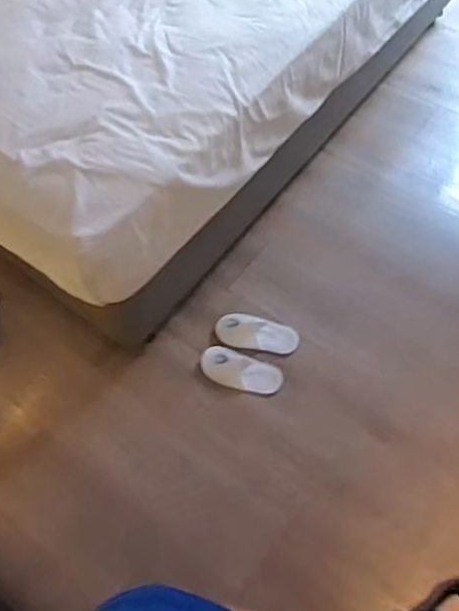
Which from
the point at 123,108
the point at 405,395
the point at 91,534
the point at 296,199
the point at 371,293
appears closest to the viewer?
the point at 123,108

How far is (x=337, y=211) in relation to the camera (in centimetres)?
183.5

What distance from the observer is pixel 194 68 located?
1.251 metres

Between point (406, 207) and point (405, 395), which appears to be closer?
point (405, 395)

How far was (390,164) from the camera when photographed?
1901 mm

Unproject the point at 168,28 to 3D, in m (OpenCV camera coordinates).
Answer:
(-0.141, -0.645, 1.325)

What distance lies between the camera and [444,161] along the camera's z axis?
1.975 meters

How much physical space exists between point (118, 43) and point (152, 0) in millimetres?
177

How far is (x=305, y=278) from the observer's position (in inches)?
67.88

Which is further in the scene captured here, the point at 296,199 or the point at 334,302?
the point at 296,199

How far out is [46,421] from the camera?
1489mm

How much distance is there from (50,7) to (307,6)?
0.621 meters

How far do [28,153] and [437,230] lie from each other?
1230mm

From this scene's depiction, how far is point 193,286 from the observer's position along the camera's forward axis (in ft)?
5.582

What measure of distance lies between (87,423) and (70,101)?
2.557 ft

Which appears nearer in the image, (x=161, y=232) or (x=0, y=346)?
(x=161, y=232)

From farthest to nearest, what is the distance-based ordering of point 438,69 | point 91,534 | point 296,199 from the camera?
point 438,69 > point 296,199 > point 91,534

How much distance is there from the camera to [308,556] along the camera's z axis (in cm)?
134.8

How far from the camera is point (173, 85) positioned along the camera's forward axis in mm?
1223

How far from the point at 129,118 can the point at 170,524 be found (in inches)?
36.34

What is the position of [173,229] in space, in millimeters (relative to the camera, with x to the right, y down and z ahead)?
(-125, -172, 1305)

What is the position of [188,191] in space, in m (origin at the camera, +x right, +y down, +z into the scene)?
(-0.087, -0.245, 1.244)

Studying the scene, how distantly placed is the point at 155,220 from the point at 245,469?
64.5 cm
